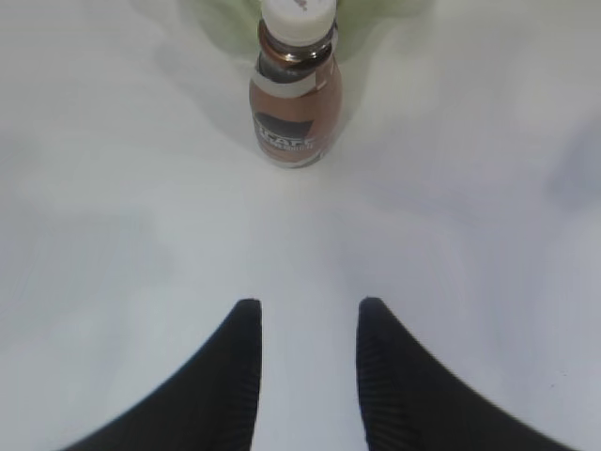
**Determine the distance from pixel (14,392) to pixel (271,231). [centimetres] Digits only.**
20.5

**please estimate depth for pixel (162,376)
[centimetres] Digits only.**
32.0

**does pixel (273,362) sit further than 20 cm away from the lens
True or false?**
True.

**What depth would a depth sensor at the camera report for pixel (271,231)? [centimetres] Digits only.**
34.2

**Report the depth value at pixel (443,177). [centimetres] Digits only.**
35.2

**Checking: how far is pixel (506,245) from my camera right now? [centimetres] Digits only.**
34.3

